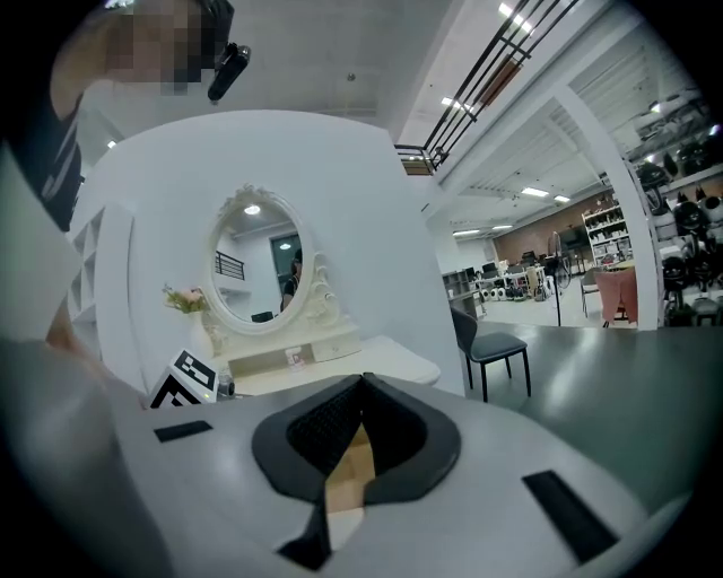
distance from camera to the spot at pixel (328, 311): 67 cm
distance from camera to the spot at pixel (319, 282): 68 cm
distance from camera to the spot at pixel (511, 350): 79 cm
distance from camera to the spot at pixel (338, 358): 56 cm
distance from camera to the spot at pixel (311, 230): 72 cm
